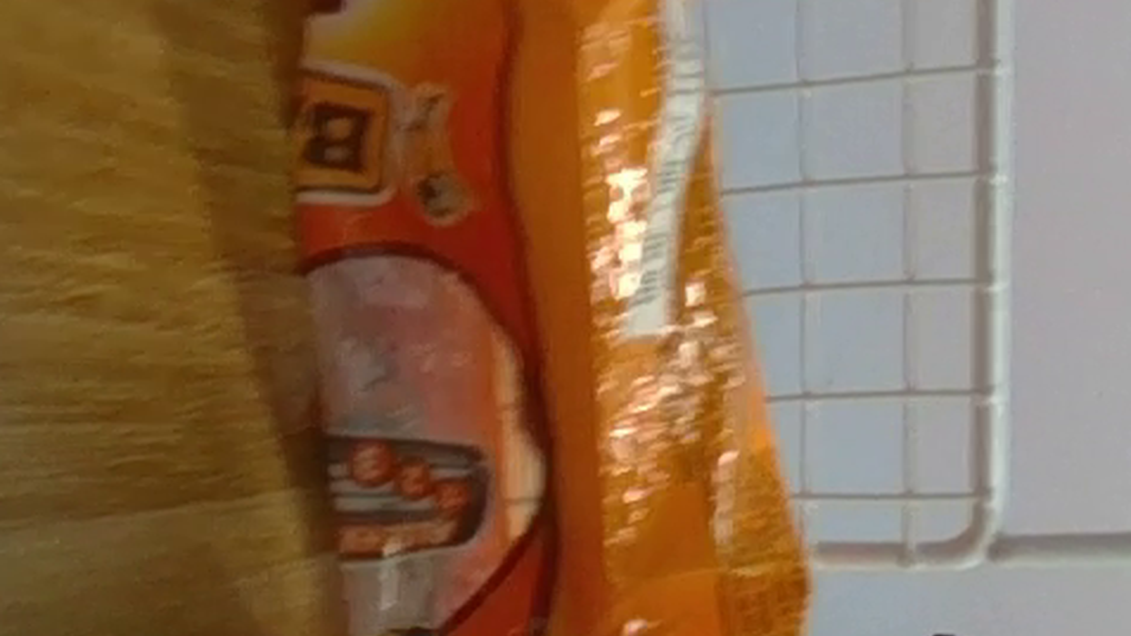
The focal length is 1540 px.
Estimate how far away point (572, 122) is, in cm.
14.6
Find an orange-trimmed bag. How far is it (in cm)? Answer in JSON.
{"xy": [577, 421], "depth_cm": 15.1}
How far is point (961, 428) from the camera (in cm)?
19.2
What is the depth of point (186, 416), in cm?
14.0
